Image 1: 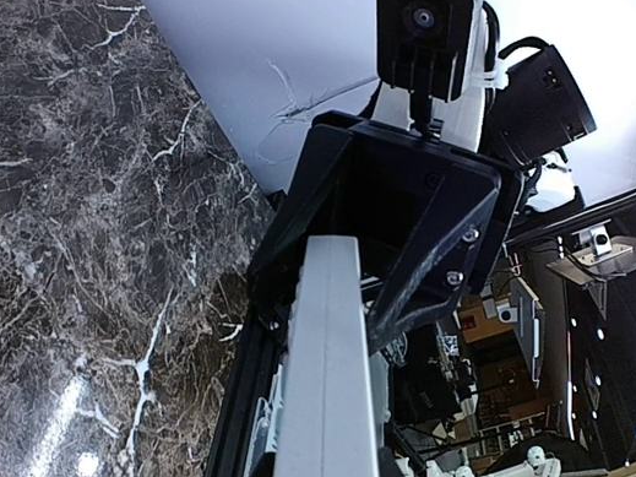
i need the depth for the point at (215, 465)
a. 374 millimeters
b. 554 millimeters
a
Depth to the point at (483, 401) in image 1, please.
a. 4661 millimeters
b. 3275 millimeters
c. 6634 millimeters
a
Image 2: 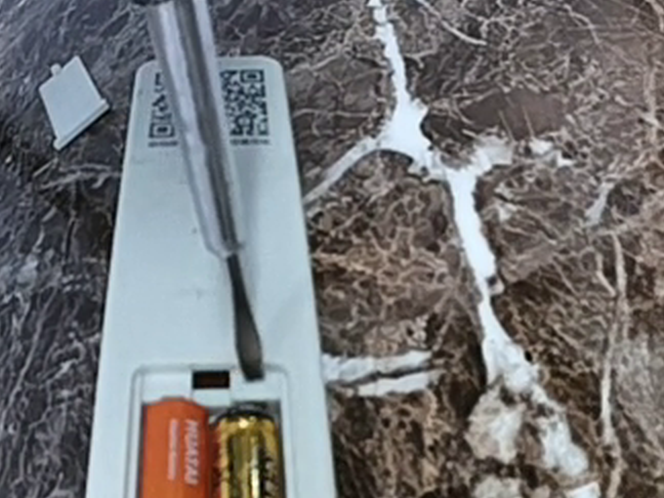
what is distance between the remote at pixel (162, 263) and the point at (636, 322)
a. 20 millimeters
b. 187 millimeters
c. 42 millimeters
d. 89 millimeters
d
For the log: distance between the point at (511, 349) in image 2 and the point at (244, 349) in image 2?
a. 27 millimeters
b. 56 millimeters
b
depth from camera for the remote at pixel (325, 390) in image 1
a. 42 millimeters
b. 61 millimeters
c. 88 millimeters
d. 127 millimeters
c
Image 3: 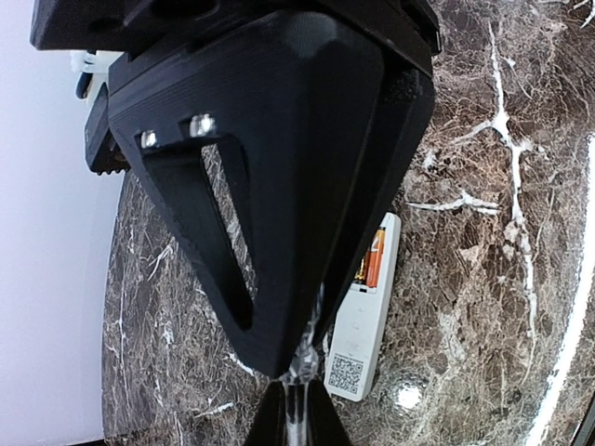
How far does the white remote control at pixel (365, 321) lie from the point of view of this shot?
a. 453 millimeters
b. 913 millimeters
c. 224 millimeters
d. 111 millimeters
c
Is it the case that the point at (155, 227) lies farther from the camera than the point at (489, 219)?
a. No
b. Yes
b
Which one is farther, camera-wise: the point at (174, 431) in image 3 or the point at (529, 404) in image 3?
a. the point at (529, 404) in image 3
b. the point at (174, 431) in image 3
b
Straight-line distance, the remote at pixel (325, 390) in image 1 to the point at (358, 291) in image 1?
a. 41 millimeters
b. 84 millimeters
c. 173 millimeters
a
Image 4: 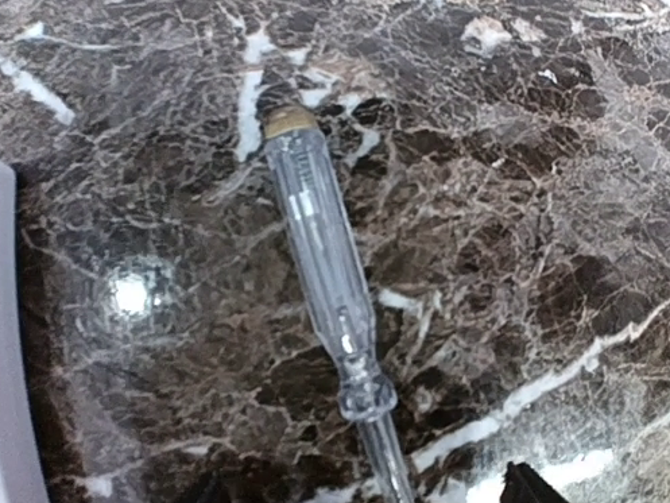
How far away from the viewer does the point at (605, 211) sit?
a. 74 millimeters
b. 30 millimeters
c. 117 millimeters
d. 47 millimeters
c
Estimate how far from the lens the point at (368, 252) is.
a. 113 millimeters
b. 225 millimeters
a
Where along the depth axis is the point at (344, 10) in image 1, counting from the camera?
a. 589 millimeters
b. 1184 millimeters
a
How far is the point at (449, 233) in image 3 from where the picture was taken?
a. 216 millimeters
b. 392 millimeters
a
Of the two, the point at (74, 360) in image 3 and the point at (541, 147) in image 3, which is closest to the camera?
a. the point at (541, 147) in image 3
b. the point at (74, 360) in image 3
a
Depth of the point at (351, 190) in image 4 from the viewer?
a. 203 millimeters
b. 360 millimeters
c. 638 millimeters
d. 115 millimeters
d
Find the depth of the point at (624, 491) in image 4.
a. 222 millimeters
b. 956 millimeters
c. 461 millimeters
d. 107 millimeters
d
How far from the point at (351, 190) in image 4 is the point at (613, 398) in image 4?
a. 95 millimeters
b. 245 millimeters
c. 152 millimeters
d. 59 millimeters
a
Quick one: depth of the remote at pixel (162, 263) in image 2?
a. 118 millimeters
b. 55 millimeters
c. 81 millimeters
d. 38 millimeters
a
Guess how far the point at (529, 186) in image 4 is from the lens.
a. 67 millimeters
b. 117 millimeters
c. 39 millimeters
b
